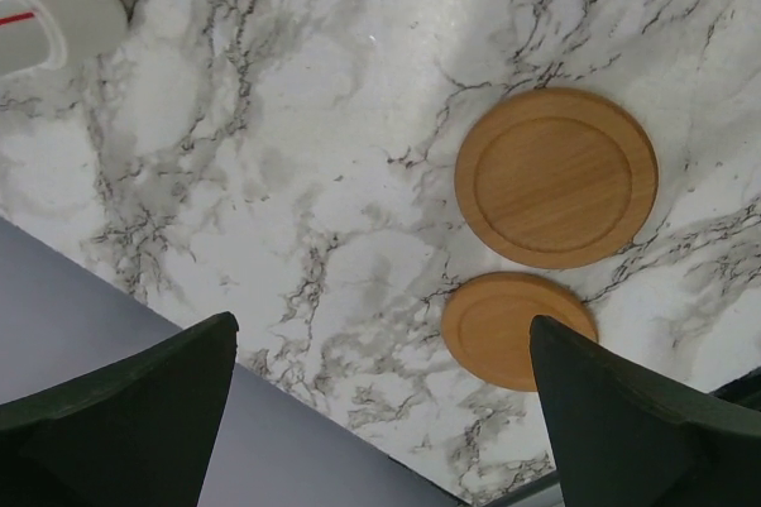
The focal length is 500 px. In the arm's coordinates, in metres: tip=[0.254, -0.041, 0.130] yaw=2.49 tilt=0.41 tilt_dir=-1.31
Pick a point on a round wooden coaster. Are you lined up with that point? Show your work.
Round wooden coaster: pixel (556, 176)
Where the gripper would land: (468, 171)
Offset right in the image ≈ 0.040 m
Offset up in the image ≈ 0.004 m
Image right, in the arm's axes = (cos(yaw), sin(yaw)) = (cos(2.49), sin(2.49)) = (-0.795, 0.606)
Image up, in the arm's axes = (-sin(yaw), cos(yaw)) = (-0.606, -0.795)
Move = offset right × image right + offset up × image up = 0.040 × (-0.795, 0.606) + 0.004 × (-0.606, -0.795) = (-0.034, 0.021) m
Target = tip + move = (0.254, -0.041) + (-0.034, 0.021) = (0.220, -0.020) m
Distance to move = √((-0.034)² + 0.021²) = 0.040 m
Lined up (within 0.02 m)? 0.040 ≥ 0.02, so no
